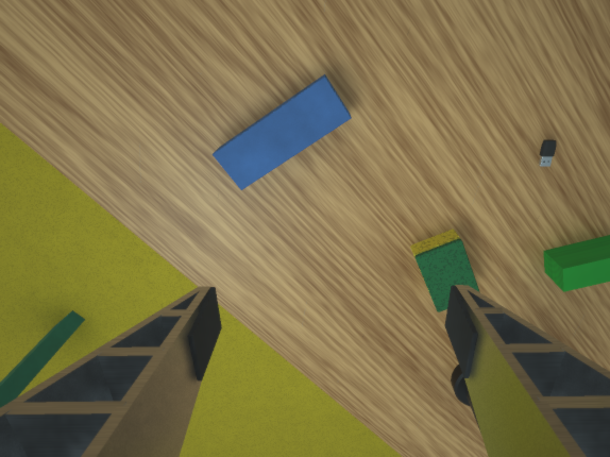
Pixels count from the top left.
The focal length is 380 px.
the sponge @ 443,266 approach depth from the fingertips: 0.276m.
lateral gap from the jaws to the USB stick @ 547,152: Right by 0.243m.
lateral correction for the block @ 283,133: Left by 0.051m.
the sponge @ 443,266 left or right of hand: Right.
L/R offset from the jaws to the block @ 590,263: Right by 0.303m.
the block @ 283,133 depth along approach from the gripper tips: 0.276m.
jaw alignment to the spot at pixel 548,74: Right by 0.231m, then up by 0.043m.
